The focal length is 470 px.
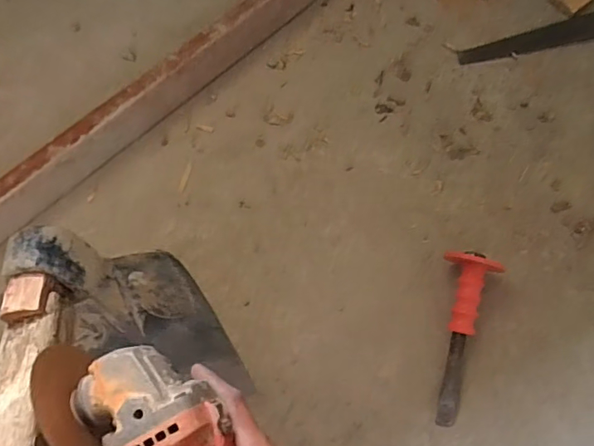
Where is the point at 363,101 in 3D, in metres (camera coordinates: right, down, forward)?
(0.103, -0.181, 0.699)

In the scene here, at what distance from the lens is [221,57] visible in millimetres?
722

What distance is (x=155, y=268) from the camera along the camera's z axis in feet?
1.530

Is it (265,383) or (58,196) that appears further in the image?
(58,196)

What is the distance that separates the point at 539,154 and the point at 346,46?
13.32 inches

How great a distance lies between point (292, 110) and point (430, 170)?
223 millimetres

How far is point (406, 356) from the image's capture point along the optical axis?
565mm

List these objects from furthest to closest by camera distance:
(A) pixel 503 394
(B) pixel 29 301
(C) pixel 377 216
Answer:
1. (C) pixel 377 216
2. (A) pixel 503 394
3. (B) pixel 29 301

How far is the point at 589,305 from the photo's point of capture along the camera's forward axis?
1.808 ft

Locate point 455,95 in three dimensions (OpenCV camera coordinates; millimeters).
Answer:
(240, -192, 680)

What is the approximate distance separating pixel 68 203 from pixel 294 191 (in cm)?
30.4

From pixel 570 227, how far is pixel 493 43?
0.314 m

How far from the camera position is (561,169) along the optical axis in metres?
0.612

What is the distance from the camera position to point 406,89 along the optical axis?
2.275 feet

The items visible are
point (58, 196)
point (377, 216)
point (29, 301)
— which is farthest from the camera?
point (58, 196)

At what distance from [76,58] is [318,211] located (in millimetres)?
452

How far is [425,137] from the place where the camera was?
65.9 cm

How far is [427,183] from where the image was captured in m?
0.635

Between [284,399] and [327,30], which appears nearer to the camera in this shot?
[284,399]

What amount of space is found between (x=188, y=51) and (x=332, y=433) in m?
0.543

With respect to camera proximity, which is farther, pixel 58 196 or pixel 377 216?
pixel 58 196

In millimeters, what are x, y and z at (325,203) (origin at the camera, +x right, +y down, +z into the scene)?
(43, -26, 648)

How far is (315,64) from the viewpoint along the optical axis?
73.3 cm
